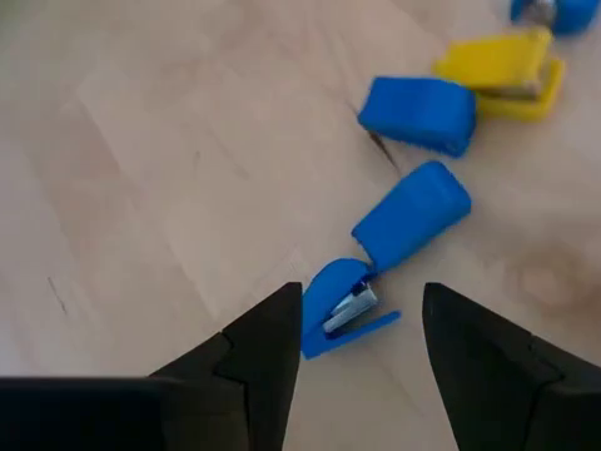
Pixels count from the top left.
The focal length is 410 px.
Only counting the approach direction, the small blue plastic stapler at (390, 256) is forward of the fingertip plane by 2.8 centimeters.
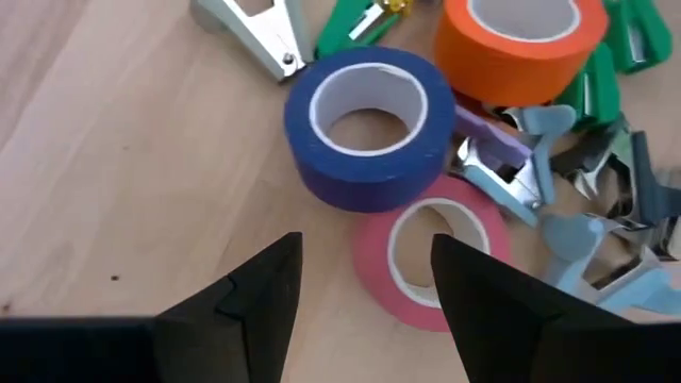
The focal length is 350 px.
Only counting the approach direction, the orange roll at (522, 43) is forward of the fingertip plane by 4.0 centimeters.
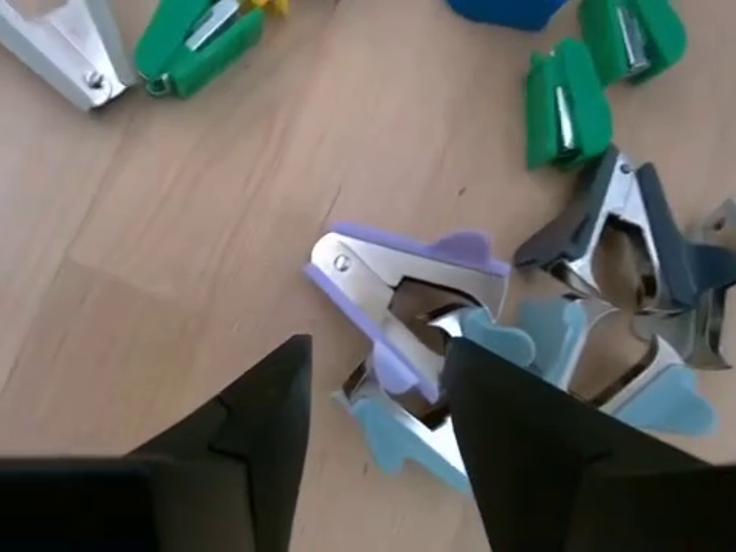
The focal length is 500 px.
Only counting the approach direction, the purple-handled remover at (371, 262) is forward of the fingertip plane by 3.5 centimeters.
